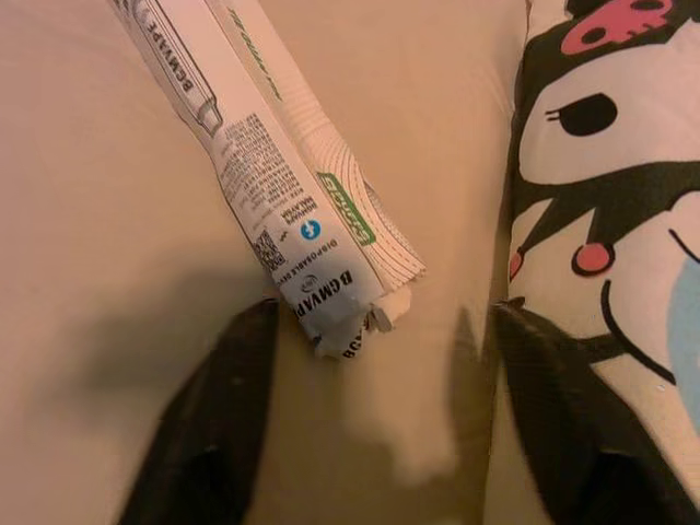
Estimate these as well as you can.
Query: please estimate depth for the spot at pixel (296,219)
Report lengths in mm.
Result: 108 mm
Query: nearer the camera? the spot at pixel (462,463) or the spot at pixel (615,20)
Result: the spot at pixel (462,463)
Query: What depth would a depth sensor at the camera report for the spot at pixel (124,369)? Report lengths in mm.
Result: 93 mm
